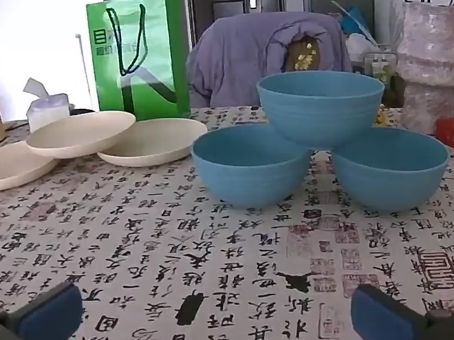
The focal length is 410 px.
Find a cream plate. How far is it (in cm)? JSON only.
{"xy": [88, 126], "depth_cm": 79.6}
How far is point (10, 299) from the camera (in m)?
0.398
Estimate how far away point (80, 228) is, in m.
0.527
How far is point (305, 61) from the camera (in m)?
1.412
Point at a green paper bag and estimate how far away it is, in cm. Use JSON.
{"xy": [138, 35], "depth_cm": 80.0}
